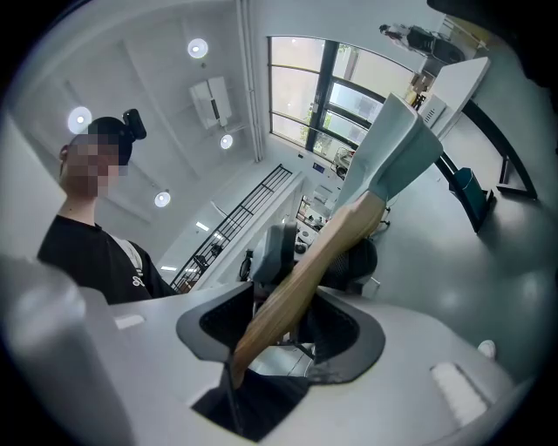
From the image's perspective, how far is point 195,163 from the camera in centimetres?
458.3

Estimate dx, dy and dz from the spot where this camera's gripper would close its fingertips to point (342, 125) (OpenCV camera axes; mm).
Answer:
(1796, -2811, 3013)

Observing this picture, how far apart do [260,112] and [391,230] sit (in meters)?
5.22

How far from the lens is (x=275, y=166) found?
19.273ft

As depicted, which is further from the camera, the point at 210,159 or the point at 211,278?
the point at 210,159

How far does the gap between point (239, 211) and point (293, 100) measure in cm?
435.9

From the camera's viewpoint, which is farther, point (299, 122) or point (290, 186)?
point (290, 186)

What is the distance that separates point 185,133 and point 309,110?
13.910 feet

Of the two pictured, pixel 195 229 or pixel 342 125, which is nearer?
pixel 342 125

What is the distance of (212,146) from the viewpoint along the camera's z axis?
15.304 feet

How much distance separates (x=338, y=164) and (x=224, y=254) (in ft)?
15.46

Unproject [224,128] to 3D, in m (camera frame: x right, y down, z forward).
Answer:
(-1.943, -3.227, 3.834)

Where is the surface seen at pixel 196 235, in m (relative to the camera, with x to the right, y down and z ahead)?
(-4.606, 0.807, 6.522)

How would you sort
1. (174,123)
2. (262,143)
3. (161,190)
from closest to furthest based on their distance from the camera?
(174,123) → (161,190) → (262,143)

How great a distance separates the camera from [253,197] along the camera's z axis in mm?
5237

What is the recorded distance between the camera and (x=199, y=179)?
5.23 metres

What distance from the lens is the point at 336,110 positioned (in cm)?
284.3

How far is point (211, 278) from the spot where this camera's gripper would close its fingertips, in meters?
4.84

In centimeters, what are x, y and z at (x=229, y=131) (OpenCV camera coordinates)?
(-182.8, -322.4, 406.2)

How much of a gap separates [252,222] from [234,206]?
4.701 ft

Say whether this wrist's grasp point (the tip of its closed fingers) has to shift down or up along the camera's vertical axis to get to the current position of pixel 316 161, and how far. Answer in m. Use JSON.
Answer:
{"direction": "up", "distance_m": 2.205}

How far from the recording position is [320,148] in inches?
166.61

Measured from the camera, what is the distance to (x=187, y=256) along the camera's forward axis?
658.0 cm

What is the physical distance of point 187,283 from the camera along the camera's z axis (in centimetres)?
393.8

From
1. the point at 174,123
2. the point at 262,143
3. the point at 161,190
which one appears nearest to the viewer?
the point at 174,123

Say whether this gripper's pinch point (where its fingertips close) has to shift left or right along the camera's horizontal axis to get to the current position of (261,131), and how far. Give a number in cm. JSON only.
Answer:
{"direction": "left", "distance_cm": 74.0}

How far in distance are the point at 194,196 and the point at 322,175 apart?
18.365ft
